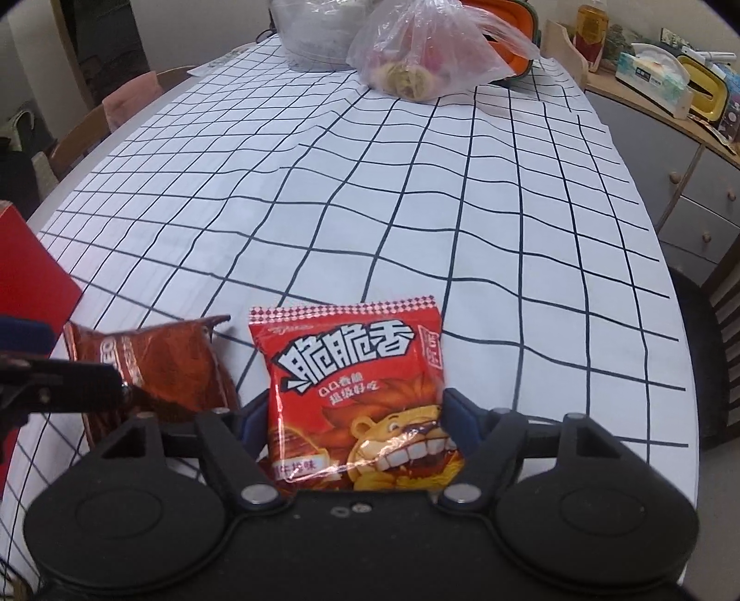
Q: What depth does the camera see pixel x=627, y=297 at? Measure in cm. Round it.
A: 19
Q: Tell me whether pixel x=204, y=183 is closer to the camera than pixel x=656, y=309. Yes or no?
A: no
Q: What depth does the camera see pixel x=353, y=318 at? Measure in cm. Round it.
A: 15
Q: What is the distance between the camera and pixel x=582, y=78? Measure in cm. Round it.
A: 39
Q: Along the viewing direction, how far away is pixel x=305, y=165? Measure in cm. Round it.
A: 27
